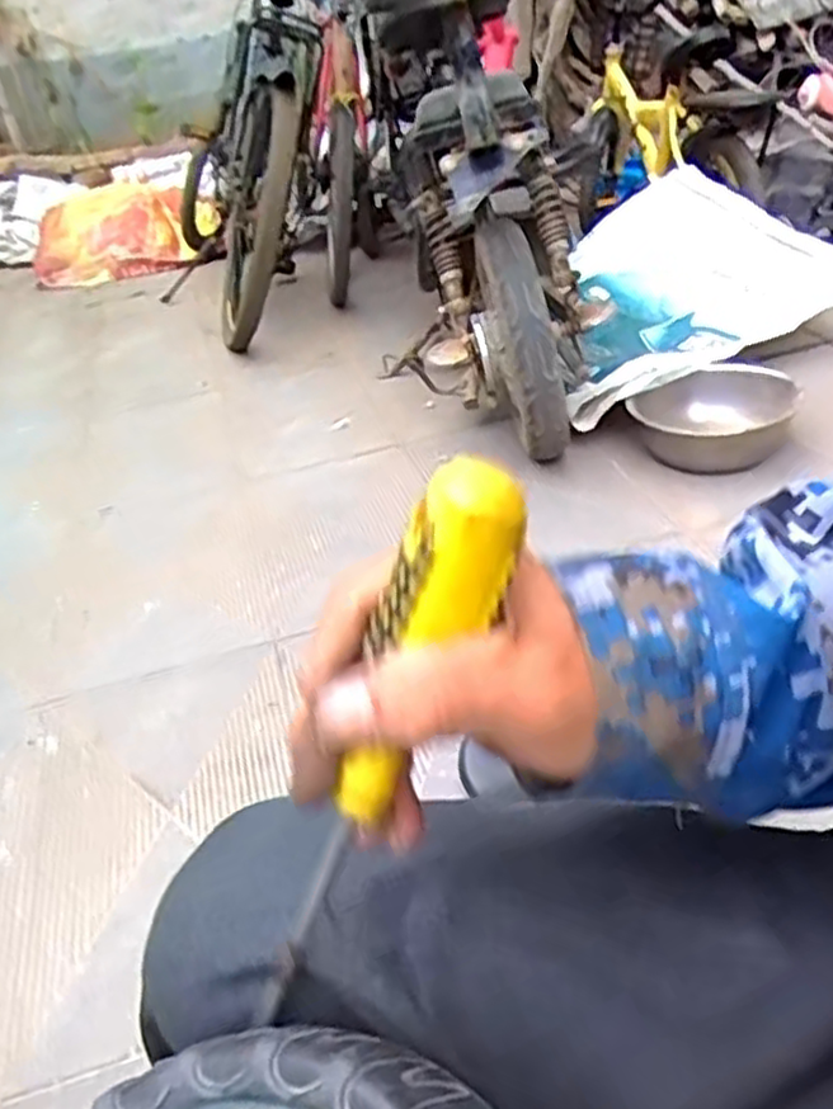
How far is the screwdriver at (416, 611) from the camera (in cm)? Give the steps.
Edges: (488, 460), (266, 1025)
Real size parallel to the image plane ≈ 17.9 cm
Size in the image = √((488 − 266)² + (1025 − 460)²) = 607 px
Focal length ≈ 880 px
Depth = focal length × real size / size in the image = 880 × 17.9 / 607 = 26.0 cm
